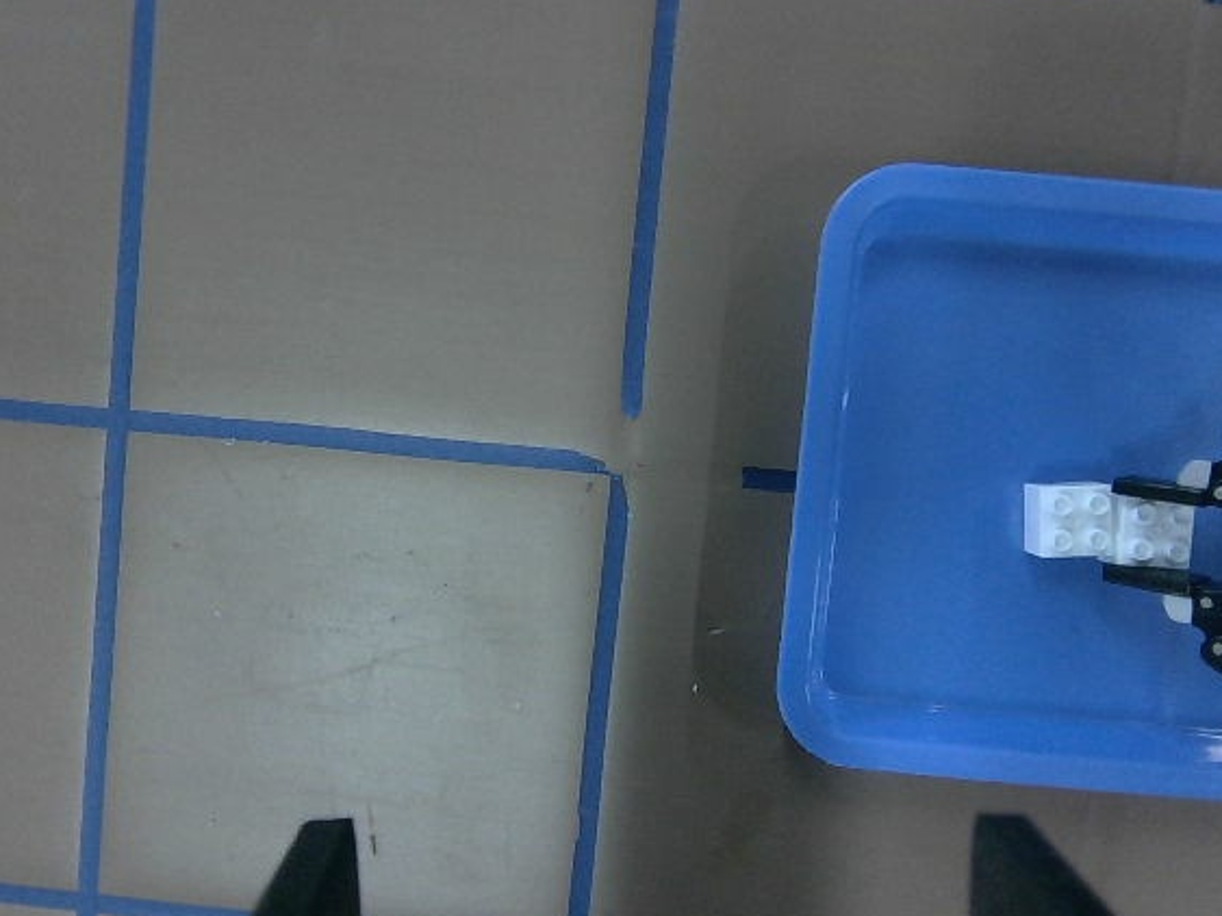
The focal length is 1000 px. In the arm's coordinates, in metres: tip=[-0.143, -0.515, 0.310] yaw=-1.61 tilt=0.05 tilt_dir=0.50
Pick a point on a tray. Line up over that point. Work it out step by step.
Tray: at (825, 487)
Where the gripper would land: (636, 545)
Offset right in the picture: about 0.083 m
Offset up in the picture: about 0.030 m
Picture right, in the arm's axes = (cos(yaw), sin(yaw)) = (cos(-1.61), sin(-1.61)) = (-0.039, -0.999)
Picture up, in the arm's axes = (-sin(yaw), cos(yaw)) = (0.999, -0.039)
Move = offset right * picture right + offset up * picture up = 0.083 * (-0.039, -0.999) + 0.030 * (0.999, -0.039) = (0.027, -0.084) m
Goal = tip + move = (-0.143, -0.515) + (0.027, -0.084) = (-0.116, -0.599) m
Distance to move = sqrt(0.027^2 + (-0.084)^2) = 0.088 m
Lined up to begin with (within 0.02 m)? 0.088 >= 0.02, so no
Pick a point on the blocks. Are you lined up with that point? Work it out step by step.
Blocks: at (1084, 519)
Where the gripper would land: (636, 545)
Offset right in the picture: about 0.200 m
Offset up in the picture: about 0.015 m
Picture right, in the arm's axes = (cos(yaw), sin(yaw)) = (cos(-1.61), sin(-1.61)) = (-0.039, -0.999)
Picture up, in the arm's axes = (-sin(yaw), cos(yaw)) = (0.999, -0.039)
Move = offset right * picture right + offset up * picture up = 0.200 * (-0.039, -0.999) + 0.015 * (0.999, -0.039) = (0.007, -0.200) m
Goal = tip + move = (-0.143, -0.515) + (0.007, -0.200) = (-0.136, -0.715) m
Distance to move = sqrt(0.007^2 + (-0.200)^2) = 0.200 m
Lined up (within 0.02 m)? 0.200 >= 0.02, so no
